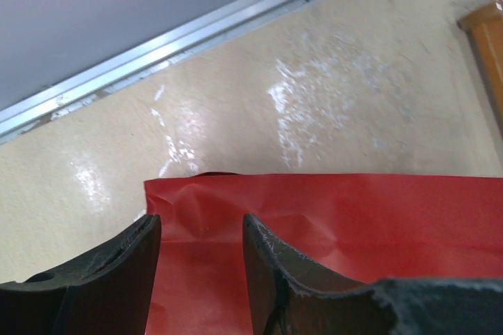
How far apart are the jaw tips and the red paper @ (381,226)? -> 137 millimeters
